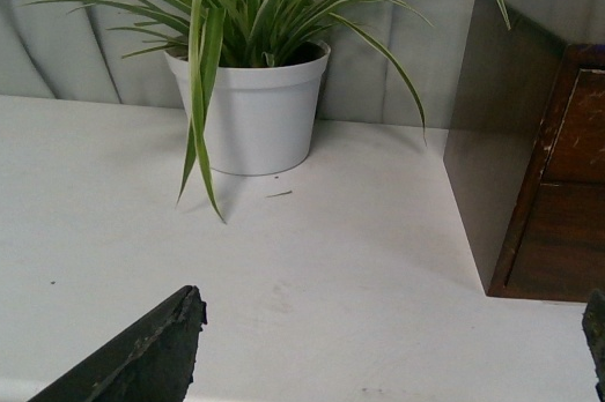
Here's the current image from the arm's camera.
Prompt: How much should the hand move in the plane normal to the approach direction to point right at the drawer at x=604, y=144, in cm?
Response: 16.3 right / 4.4 down

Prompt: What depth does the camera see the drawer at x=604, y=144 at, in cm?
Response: 30.6

